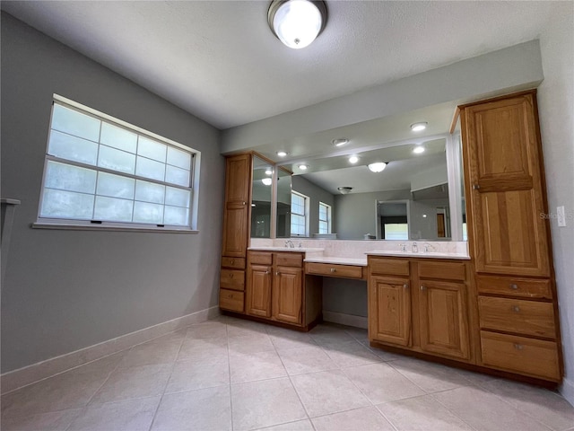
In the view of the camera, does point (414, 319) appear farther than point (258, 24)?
Yes

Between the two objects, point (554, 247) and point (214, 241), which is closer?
point (554, 247)

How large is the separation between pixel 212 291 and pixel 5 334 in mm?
1795

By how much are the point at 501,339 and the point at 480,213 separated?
944 millimetres

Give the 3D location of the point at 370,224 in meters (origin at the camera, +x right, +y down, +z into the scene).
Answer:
(1.03, 0.12, 2.96)

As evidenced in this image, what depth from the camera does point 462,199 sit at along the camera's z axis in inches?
95.2

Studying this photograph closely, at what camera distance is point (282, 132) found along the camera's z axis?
2.85 meters

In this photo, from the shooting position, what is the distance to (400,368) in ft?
6.31

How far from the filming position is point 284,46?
74.2 inches

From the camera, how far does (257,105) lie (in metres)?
2.72

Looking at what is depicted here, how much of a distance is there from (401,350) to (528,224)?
1.42 meters

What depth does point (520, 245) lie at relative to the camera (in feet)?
5.86

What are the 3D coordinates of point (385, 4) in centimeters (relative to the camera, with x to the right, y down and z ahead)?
(63, -135, 155)

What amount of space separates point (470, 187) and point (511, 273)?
2.33 feet

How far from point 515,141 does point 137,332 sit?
3.65 m

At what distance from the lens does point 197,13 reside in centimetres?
163

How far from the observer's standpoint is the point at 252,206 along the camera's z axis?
3.38 metres

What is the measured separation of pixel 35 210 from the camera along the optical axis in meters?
1.74

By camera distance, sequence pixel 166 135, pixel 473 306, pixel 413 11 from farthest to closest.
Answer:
1. pixel 166 135
2. pixel 473 306
3. pixel 413 11

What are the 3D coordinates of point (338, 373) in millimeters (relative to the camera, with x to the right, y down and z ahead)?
(392, 1204, 1834)

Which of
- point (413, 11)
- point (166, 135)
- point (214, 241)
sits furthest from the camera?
point (214, 241)

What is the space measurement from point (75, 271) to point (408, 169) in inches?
134
